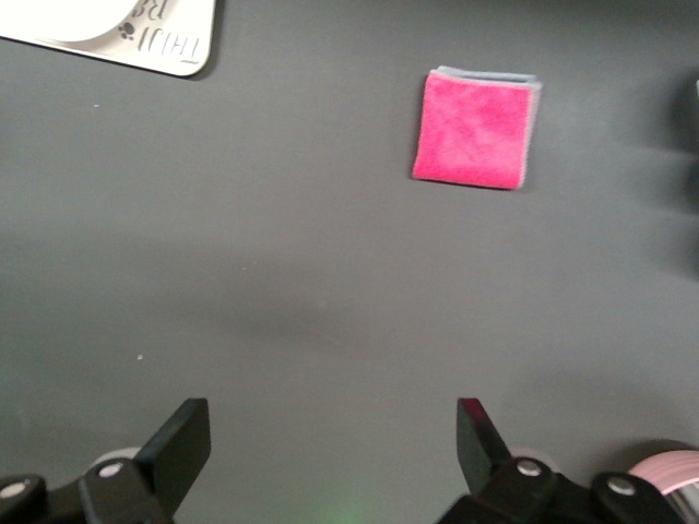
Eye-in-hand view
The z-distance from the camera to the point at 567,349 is 0.52 m.
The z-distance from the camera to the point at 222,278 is 0.56 m.
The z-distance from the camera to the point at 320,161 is 0.51 m.
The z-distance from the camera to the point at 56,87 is 0.53 m.
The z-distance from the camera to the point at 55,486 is 0.67 m.
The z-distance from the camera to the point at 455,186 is 0.49 m.
